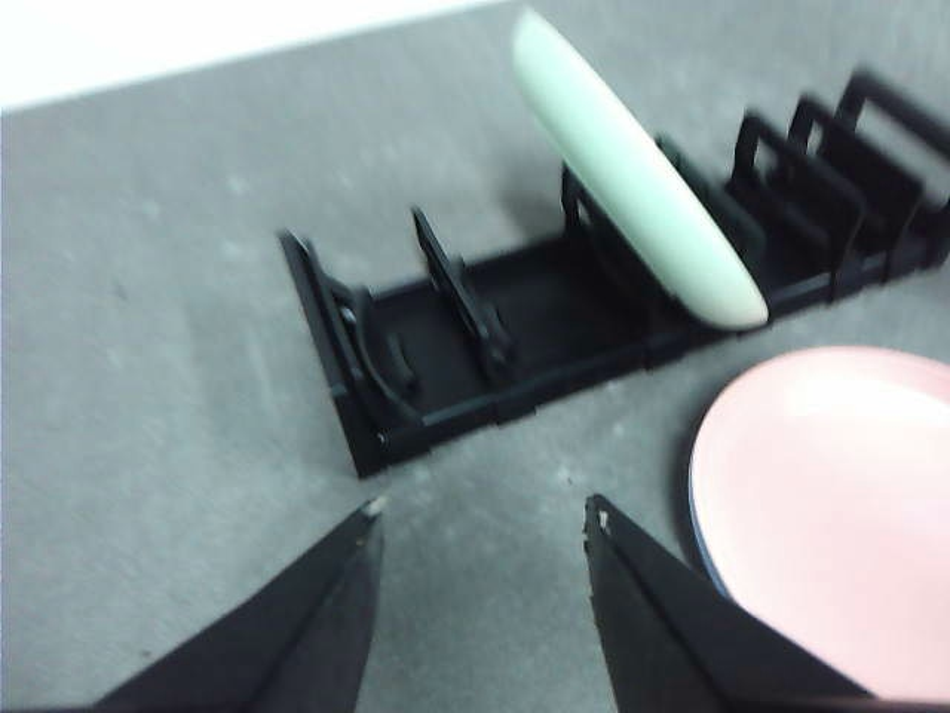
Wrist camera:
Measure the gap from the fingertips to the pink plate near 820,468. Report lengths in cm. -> Around 29.2cm
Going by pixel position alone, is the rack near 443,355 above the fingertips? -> Yes
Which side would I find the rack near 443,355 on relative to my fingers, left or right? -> Left
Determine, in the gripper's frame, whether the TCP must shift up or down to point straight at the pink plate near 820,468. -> Down
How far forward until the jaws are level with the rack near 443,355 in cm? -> Around 27.7cm
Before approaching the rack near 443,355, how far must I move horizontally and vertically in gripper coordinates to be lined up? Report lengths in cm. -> Left: 2.7cm; down: 7.1cm
